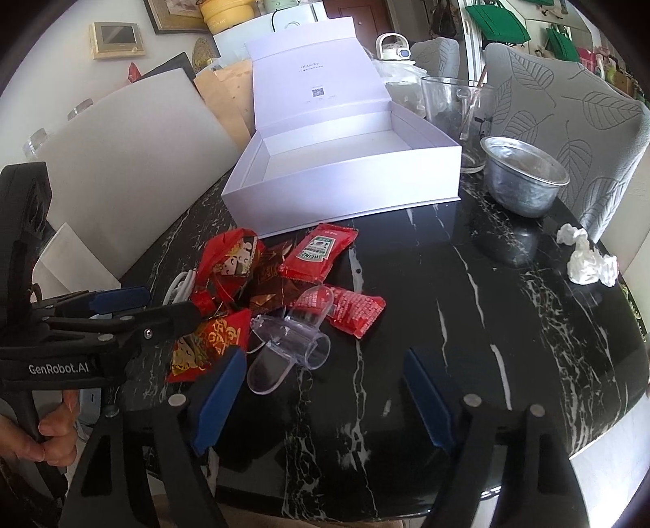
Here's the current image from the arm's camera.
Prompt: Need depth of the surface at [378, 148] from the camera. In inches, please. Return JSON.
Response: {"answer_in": 12.3}

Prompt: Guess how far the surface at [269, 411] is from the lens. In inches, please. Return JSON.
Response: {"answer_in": 5.4}

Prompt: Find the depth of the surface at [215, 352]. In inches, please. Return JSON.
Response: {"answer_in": 5.2}

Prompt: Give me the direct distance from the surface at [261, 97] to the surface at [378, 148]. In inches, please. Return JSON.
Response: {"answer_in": 9.2}

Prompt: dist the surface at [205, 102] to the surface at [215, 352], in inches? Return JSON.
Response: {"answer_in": 17.9}

